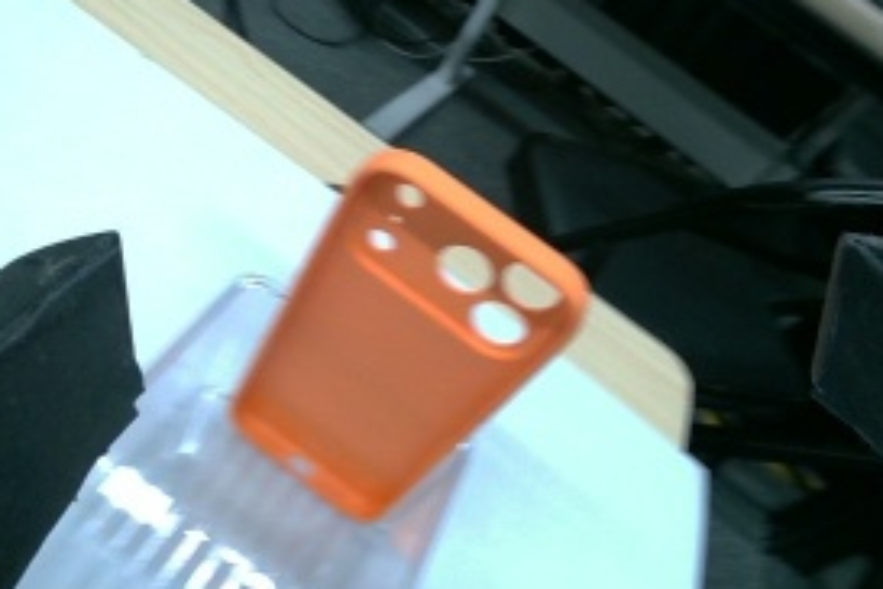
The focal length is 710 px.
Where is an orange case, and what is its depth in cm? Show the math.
Pixel: (418, 328)
Edge pixels: (301, 274), (490, 411)
Size in the image = sqrt((490 - 301)^2 + (411 - 274)^2) = 233 px
Real size: about 7.4 cm
Depth = focal length * real size / size in the image = 710 * 7.4 / 233 = 22.5 cm
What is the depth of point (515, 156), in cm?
101.4
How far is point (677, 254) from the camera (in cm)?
95.5
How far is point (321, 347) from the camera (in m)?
0.243
